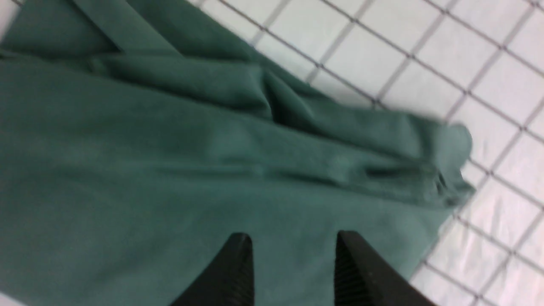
What's the camera's distance to pixel (503, 259)? (in m)
Answer:
0.267 m
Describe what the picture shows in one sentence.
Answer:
A rumpled dark green cloth lies on a white tiled surface, with two dark gripper fingertips at the bottom edge.
What is the distance between the camera and pixel (128, 20)? (in m)
Answer:
0.247 m
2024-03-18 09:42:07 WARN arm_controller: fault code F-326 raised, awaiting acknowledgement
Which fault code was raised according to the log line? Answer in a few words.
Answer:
F-326
In this picture, how far from the camera is the cloth at (170, 148)? (in m)
Answer:
0.225 m
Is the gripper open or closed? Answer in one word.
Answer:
Open
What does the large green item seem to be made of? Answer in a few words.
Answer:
Soft woven fabric
Is pixel (180, 162) nearer than 0.52 m to the camera or not? (Y/N)
Answer:
Y
